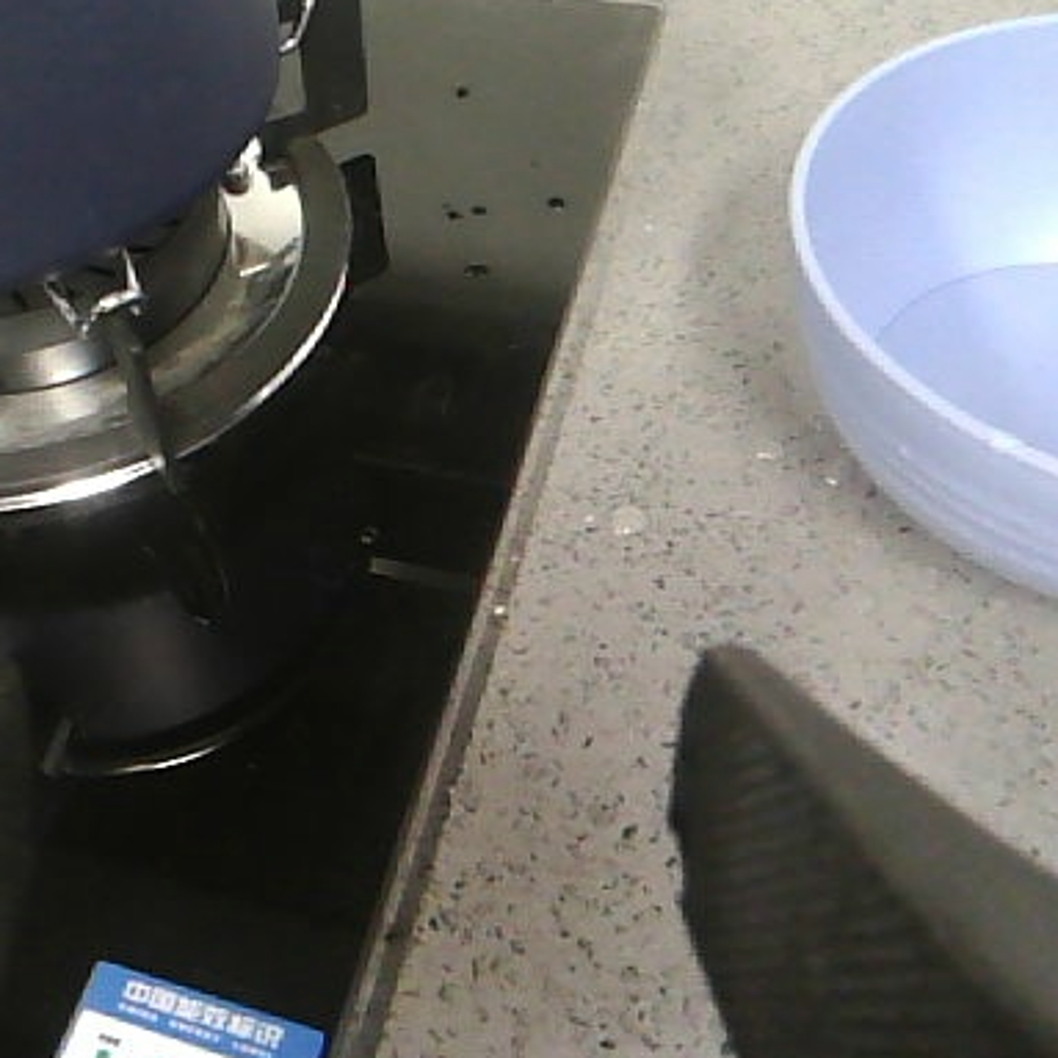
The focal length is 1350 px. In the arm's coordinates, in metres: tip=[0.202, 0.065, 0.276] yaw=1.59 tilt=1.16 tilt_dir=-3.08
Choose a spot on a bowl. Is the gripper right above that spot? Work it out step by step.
Bowl: at (1012, 200)
Spot straight below the gripper: below the image
Offset right in the image: about 0.150 m
Offset up in the image: about 0.201 m
Image right, in the arm's axes = (cos(yaw), sin(yaw)) = (cos(1.59), sin(1.59)) = (-0.019, 1.000)
Image up, in the arm's axes = (-sin(yaw), cos(yaw)) = (-1.000, -0.019)
Move = offset right * image right + offset up * image up = 0.150 * (-0.019, 1.000) + 0.201 * (-1.000, -0.019) = (-0.204, 0.146) m
Target = tip + move = (0.202, 0.065) + (-0.204, 0.146) = (-0.002, 0.211) m
Distance to move = sqrt((-0.204)^2 + 0.146^2) = 0.251 m
Lined up (within 0.02 m)? 0.251 >= 0.02, so no
